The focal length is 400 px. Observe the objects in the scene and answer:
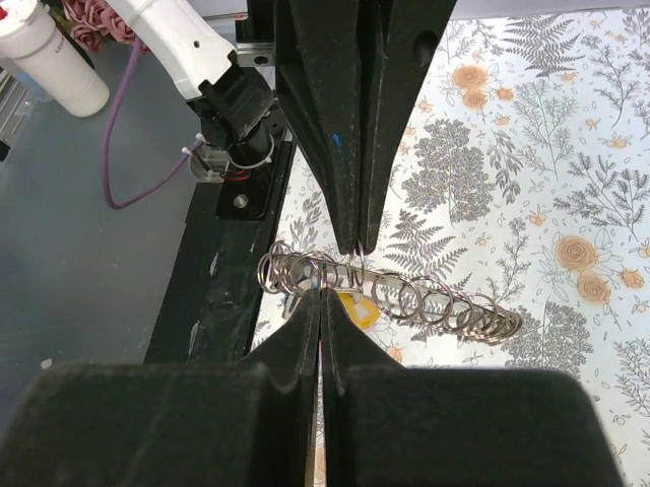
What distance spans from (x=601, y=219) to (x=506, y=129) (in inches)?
6.12

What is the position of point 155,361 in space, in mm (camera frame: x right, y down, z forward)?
(-194, 130, 454)

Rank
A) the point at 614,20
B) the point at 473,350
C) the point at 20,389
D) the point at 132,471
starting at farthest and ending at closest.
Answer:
the point at 614,20 → the point at 20,389 → the point at 473,350 → the point at 132,471

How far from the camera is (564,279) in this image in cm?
40.8

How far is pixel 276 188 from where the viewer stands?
527 mm

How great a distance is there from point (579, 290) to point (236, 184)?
0.420 metres

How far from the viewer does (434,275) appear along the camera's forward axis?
17.20 inches

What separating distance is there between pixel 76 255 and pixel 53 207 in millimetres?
107

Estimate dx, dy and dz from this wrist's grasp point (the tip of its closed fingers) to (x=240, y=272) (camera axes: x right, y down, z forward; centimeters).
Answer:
(-10.2, 1.1, 33.7)

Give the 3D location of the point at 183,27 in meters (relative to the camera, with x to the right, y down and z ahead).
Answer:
(-0.139, -0.215, 0.385)

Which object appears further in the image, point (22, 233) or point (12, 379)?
point (22, 233)

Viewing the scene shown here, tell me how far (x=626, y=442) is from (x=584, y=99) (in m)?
0.392

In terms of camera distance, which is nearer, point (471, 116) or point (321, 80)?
point (321, 80)

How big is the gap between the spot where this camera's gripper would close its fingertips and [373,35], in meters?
0.090

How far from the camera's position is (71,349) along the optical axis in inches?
19.04

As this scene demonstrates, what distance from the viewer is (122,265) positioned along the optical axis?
1.713 ft

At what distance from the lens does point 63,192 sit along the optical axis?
0.600 m

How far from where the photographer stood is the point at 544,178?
46.0 cm

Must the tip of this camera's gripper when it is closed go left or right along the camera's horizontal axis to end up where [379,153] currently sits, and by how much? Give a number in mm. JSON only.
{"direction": "right", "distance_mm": 20}

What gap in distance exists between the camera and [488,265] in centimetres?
43.0

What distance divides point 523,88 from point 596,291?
28.2 cm

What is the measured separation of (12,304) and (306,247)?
0.407 meters

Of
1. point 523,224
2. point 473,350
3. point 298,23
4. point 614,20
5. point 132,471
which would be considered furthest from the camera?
point 614,20

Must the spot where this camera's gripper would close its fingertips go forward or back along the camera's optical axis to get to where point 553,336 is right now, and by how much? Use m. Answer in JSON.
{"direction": "forward", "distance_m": 0.238}

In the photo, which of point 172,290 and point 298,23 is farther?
point 172,290

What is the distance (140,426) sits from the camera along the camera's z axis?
0.102ft

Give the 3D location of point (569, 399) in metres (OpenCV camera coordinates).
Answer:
(0.020, 0.012, 0.032)
